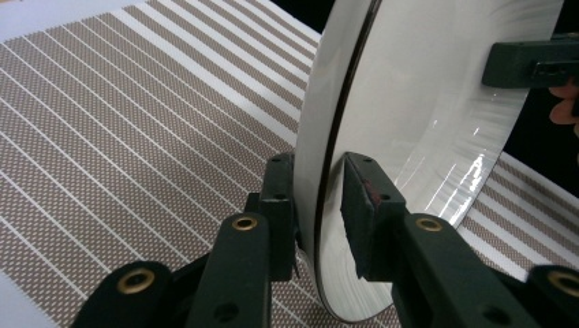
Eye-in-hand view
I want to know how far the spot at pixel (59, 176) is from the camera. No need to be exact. 6 in.
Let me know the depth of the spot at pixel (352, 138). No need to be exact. 5 in.
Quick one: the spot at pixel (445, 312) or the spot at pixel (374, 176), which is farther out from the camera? The spot at pixel (374, 176).
